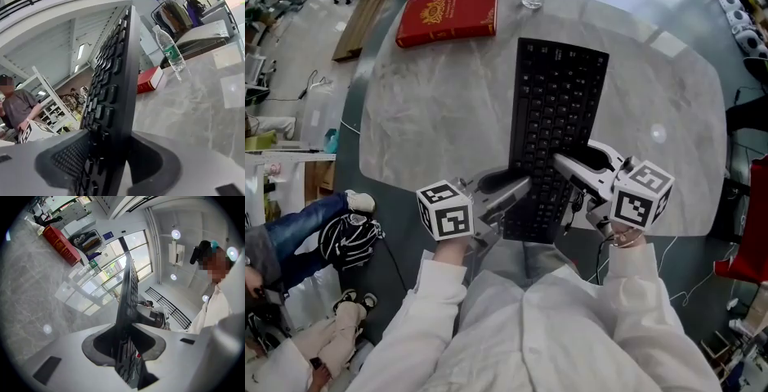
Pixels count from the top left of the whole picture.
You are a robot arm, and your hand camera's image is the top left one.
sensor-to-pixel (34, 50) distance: 1.67 metres.
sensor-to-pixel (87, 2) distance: 1.38 metres.
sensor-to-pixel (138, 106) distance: 0.40 metres.
